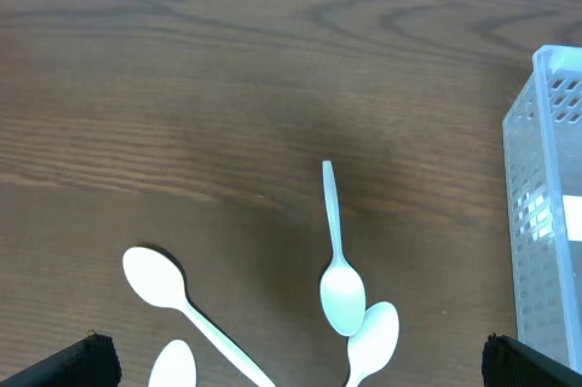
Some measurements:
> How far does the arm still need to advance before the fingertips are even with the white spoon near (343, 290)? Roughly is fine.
I'd say 20 cm.
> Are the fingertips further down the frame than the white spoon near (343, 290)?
Yes.
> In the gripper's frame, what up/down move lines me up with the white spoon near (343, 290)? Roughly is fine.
It's 13 cm down.
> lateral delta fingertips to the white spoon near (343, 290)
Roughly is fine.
Around 4 cm to the right.
